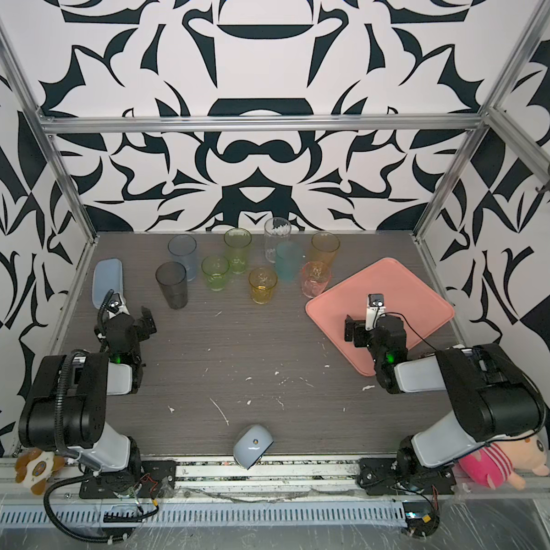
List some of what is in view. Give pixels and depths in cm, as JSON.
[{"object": "tall green glass", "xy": [237, 240], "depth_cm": 103.9}, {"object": "grey computer mouse", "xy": [254, 441], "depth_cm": 71.4}, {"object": "tall amber glass", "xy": [325, 245], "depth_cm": 102.3}, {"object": "clear tall glass", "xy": [277, 229], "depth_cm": 118.5}, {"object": "short green glass", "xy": [212, 265], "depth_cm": 102.8}, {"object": "teal dimpled tumbler", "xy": [289, 258], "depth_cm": 106.9}]
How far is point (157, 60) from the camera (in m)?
0.847
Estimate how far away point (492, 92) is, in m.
0.898
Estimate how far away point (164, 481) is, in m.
0.746
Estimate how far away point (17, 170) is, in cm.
88.6
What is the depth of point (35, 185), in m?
0.964
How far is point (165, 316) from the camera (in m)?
1.041
